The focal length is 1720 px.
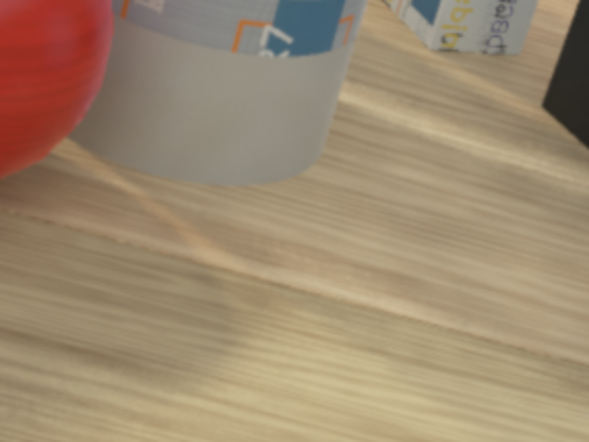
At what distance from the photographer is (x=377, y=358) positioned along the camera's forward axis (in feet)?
1.374

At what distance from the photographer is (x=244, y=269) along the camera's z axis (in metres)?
0.438

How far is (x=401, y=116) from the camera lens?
0.542 meters

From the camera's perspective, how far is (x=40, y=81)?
1.314 ft

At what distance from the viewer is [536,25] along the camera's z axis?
0.644 meters

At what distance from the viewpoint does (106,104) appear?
1.521ft
